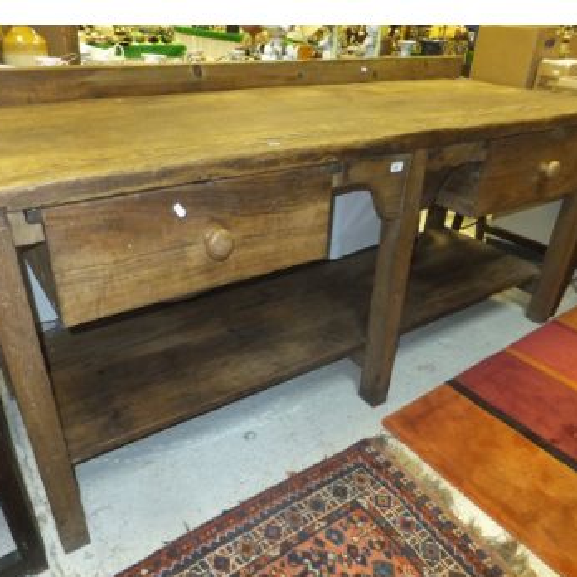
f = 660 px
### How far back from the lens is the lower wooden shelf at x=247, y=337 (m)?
2.086

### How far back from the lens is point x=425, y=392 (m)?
2.300

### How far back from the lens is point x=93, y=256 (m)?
1.351

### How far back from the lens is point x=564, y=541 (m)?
1.773

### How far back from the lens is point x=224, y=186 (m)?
1.445

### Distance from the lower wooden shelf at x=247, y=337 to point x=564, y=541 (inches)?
42.3

